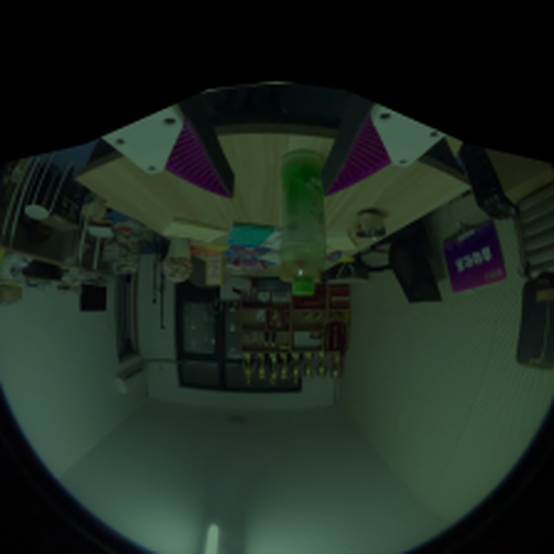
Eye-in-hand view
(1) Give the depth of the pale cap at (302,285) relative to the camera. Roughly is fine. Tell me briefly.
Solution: 1 ft.
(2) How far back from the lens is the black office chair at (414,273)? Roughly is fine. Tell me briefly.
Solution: Roughly 5 ft from the viewpoint.
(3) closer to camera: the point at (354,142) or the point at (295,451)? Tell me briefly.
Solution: the point at (354,142)
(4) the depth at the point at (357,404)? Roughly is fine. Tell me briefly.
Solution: It's roughly 9 ft from the lens.
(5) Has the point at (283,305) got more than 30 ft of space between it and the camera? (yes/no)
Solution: no
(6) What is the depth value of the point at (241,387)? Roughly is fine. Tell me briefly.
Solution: Its depth is about 12 ft.
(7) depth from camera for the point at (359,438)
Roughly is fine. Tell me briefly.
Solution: It's roughly 7 ft from the lens.
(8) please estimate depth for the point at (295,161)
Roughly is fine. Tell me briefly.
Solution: Roughly 1 ft.
